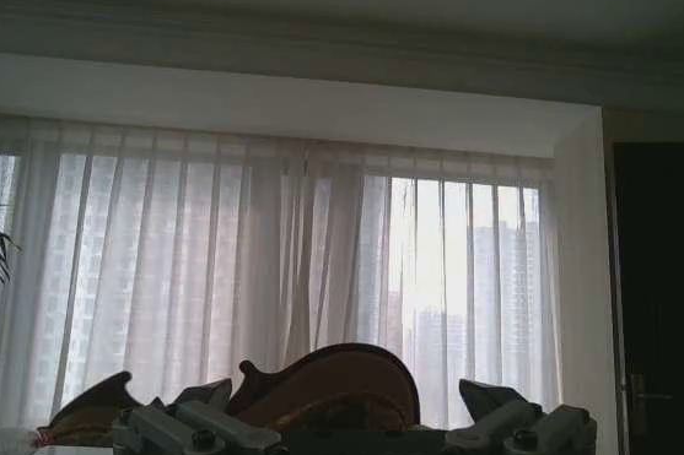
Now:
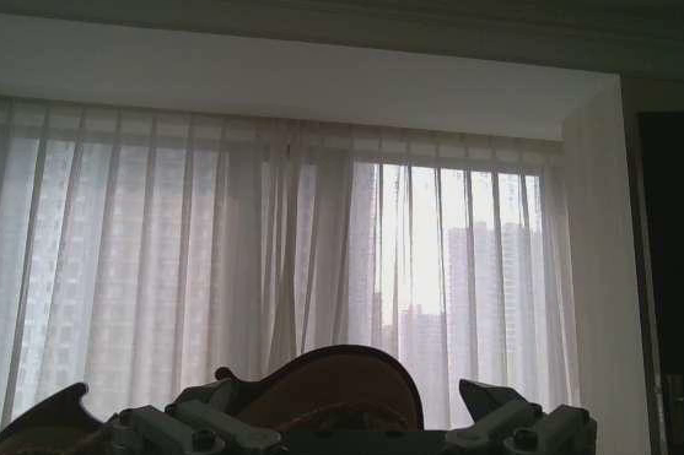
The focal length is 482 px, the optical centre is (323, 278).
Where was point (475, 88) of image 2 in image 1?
[473, 116]
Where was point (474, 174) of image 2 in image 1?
[476, 188]
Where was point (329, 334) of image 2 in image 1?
[340, 332]
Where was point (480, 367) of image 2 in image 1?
[477, 364]
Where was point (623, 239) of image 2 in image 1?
[600, 254]
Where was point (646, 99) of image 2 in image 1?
[625, 129]
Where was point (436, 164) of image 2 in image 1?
[440, 178]
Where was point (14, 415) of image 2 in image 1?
[63, 400]
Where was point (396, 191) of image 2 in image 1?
[403, 203]
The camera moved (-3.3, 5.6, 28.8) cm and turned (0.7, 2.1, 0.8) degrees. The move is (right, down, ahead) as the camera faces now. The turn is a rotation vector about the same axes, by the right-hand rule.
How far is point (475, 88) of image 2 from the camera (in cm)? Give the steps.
In image 1: (473, 116)
Lens distortion: small
Without the rotation = (473, 116) rotated by (-0.7, -2.1, -0.8) degrees = (451, 122)
Disparity in y = 122 - 88 = 34 px
Pixels from centre = 122 - 278 = -156 px
Depth = (focal length × move down - pixels from centre × move ahead) / disparity = (482 × 5.6 - (-156) × 28.8) / 34 = (2699.2 - (-4492.8)) / 34 = 7192 / 34 = 211.5 cm
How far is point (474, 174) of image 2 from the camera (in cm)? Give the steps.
In image 1: (476, 188)
Lens distortion: small
Without the rotation = (476, 188) rotated by (-0.7, -2.1, -0.8) degrees = (455, 193)
Disparity in x = 455 - 474 = -19 px
Pixels from centre = 455 - 323 = 132 px
Depth = (focal length × move right - pixels from centre × move ahead) / disparity = (482 × (-3.3) - 132 × 28.8) / (-19) = (-1590.6 - 3801.6) / (-19) = -5392.2 / (-19) = 283.8 cm
